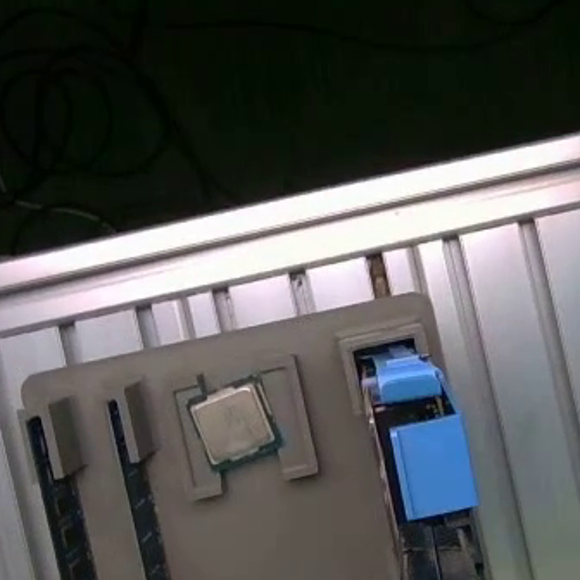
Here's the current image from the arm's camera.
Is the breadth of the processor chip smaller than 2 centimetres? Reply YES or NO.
NO

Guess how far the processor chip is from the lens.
Somewhere near 32.5 centimetres.

